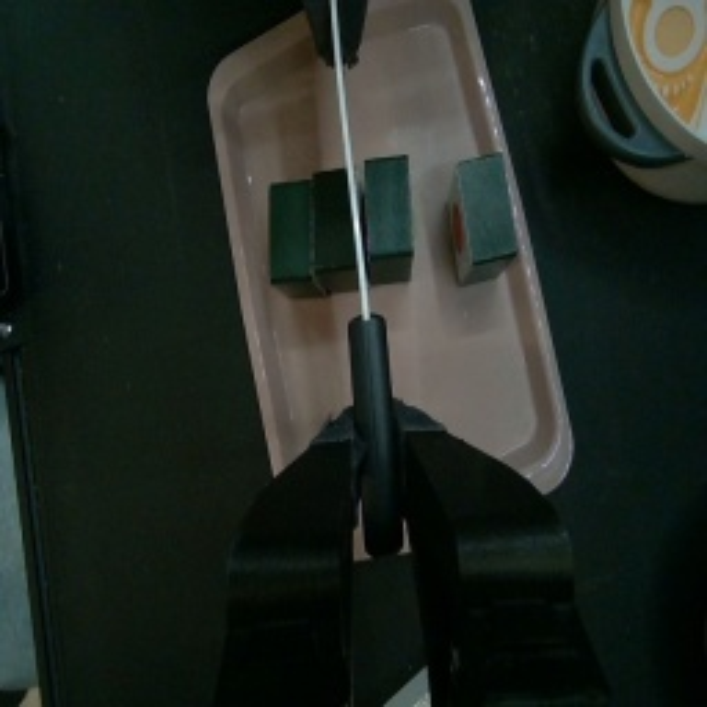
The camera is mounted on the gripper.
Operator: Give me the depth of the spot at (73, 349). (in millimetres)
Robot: 231 mm
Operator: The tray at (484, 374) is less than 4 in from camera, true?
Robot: nope
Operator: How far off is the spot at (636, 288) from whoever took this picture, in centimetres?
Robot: 19.9 cm
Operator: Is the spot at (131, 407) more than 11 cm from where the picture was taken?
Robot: yep
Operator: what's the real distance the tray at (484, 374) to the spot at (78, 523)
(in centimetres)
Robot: 21.2 cm
